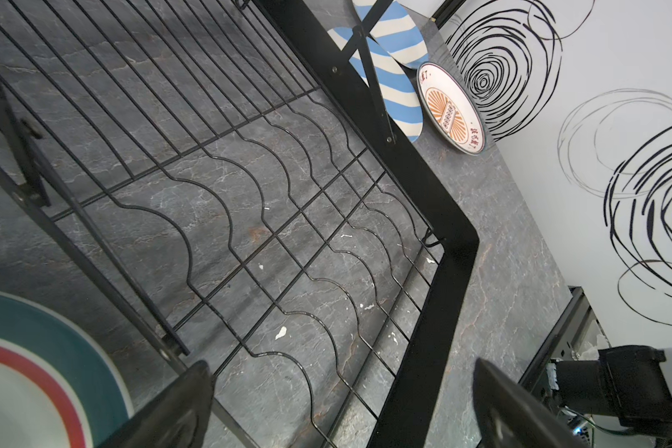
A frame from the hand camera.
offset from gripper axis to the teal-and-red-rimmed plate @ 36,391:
16 centimetres to the left / 5 centimetres down
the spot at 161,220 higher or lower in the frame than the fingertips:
higher
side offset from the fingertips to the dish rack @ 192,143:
13 centimetres to the left
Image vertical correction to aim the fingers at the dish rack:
up
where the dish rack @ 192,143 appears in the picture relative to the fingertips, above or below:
above
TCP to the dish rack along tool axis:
17 centimetres
